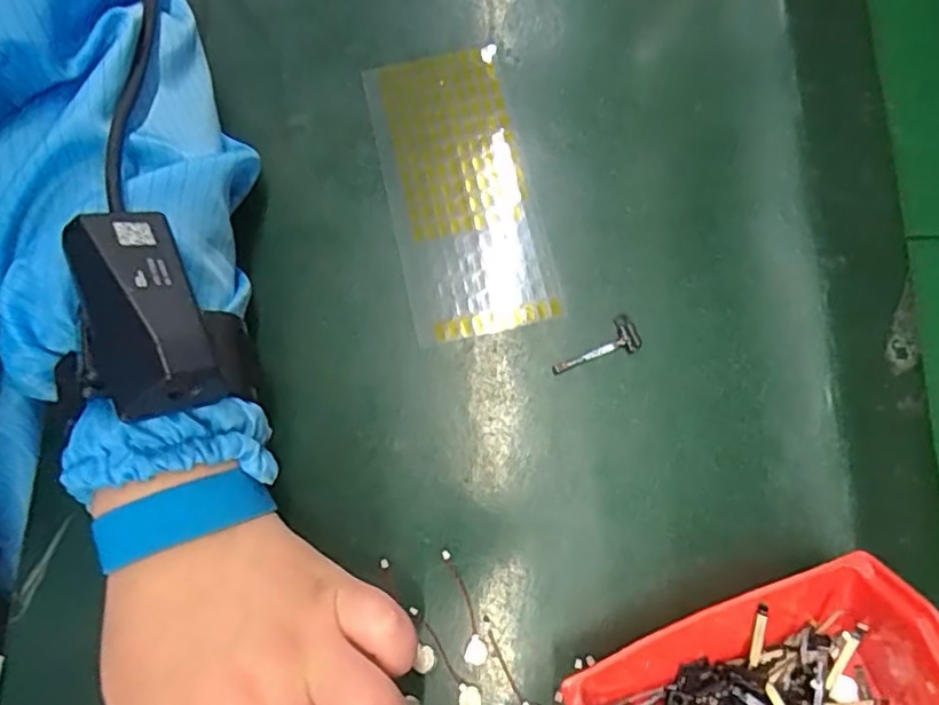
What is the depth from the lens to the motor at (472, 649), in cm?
26.7
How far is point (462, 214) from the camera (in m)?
0.308
